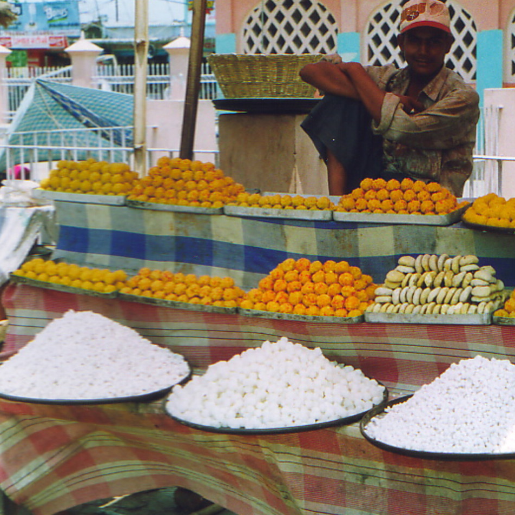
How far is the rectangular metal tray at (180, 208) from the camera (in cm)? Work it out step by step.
Opposite edges: (125, 204), (222, 211)
Actual size: about 38.1 cm
Apparent size = sqrt((222 - 125)^2 + (211 - 204)^2) = 97 px
Focal length: about 880 px
Distance from the camera = focal length * actual size / apparent size = 880 * 38.1 / 97 = 345.6 cm
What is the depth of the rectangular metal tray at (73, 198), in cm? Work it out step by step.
Opposite edges: (32, 193), (125, 201)
Actual size: about 38.8 cm
Apparent size = sqrt((125 - 32)^2 + (201 - 193)^2) = 93 px
Distance from the camera = focal length * actual size / apparent size = 880 * 38.8 / 93 = 367.1 cm
